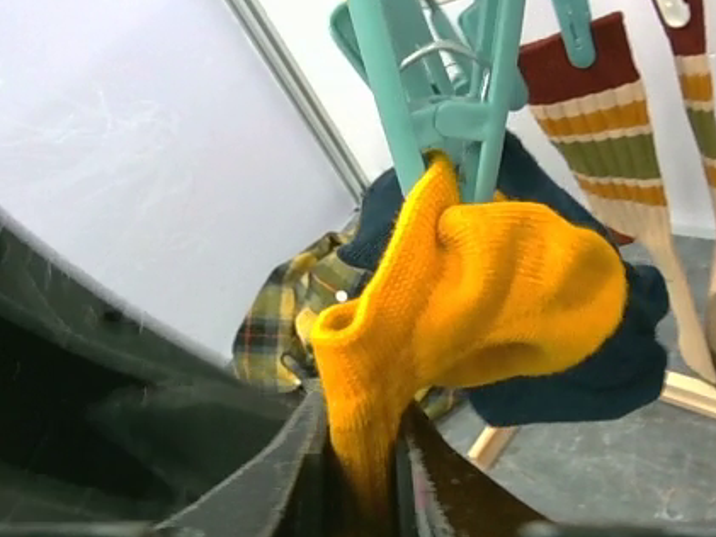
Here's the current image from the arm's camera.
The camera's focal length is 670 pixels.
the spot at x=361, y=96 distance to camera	0.971 m.
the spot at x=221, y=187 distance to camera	1.000 m.
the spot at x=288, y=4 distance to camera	0.920 m.
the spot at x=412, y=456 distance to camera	0.101 m.
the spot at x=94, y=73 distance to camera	0.861 m.
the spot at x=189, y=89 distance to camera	0.943 m.
